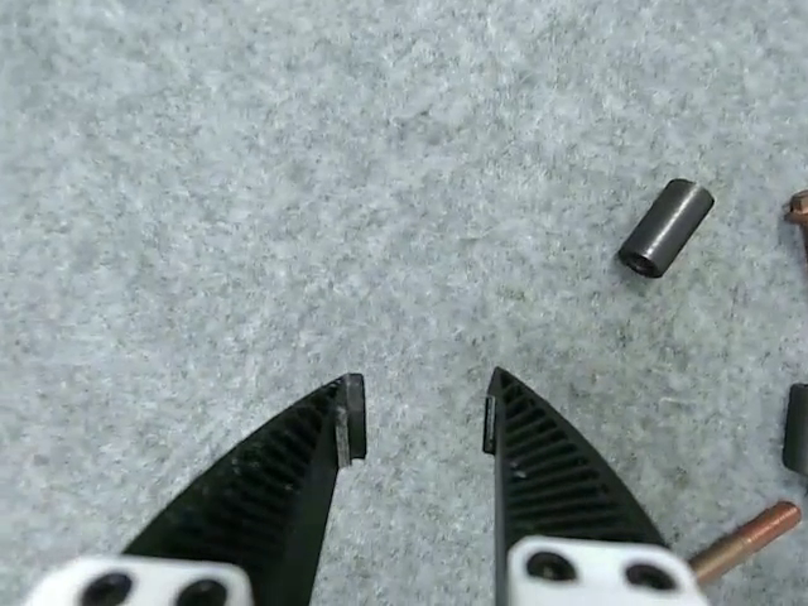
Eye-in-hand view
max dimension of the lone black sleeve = 3.3 centimetres
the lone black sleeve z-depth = 18.8 centimetres
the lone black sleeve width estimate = 1.6 centimetres
